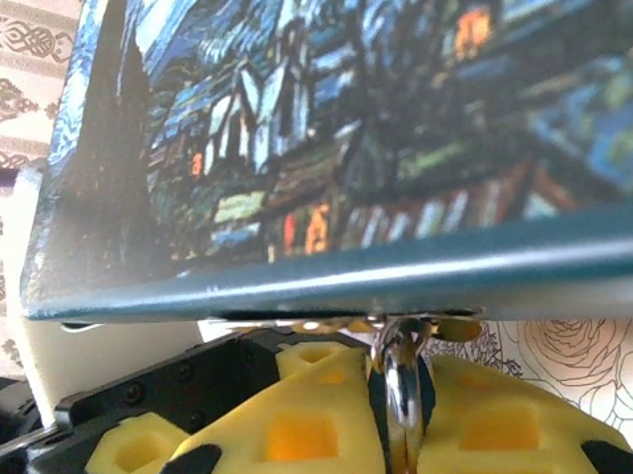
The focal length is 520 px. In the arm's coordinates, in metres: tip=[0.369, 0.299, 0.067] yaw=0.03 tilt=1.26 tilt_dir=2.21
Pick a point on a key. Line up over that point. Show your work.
Key: pixel (401, 404)
Spot straight below the gripper: (601, 387)
Gap right in the picture ≈ 0.022 m (as if seen from straight overhead; perspective puts the point's pixel left of the landing spot)
Gap up in the picture ≈ -0.005 m
Picture right, in the arm's axes = (cos(yaw), sin(yaw)) = (cos(0.03), sin(0.03)) = (1.000, 0.030)
Picture up, in the arm's axes = (-sin(yaw), cos(yaw)) = (-0.030, 1.000)
Move = gap right × picture right + gap up × picture up = 0.022 × (1.000, 0.030) + (-0.005) × (-0.030, 1.000) = (0.022, -0.004) m
New position = tip + move = (0.369, 0.299) + (0.022, -0.004) = (0.391, 0.295) m
Distance to move = √(0.022² + (-0.004)²) = 0.022 m
Already lined up (within 0.02 m)? 0.022 ≥ 0.02, so no
